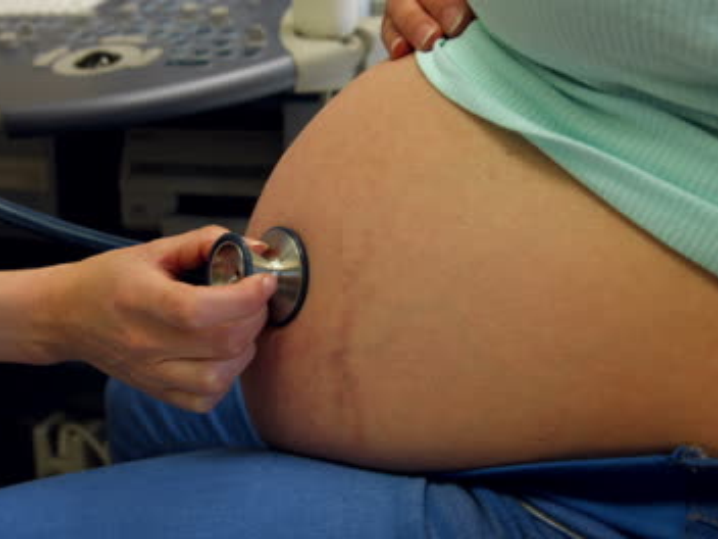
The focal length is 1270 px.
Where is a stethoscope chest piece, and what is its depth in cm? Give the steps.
Pixel: (268, 262)
Edges: (215, 246), (306, 288)
Size in pixels = sqrt((306 - 215)^2 + (288 - 246)^2) = 100 px
Real size ≈ 4.2 cm
Distance = focal length * real size / size in pixels = 1270 * 4.2 / 100 = 53.3 cm
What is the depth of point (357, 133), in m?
0.541
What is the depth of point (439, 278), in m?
0.491
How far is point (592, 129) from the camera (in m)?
0.487
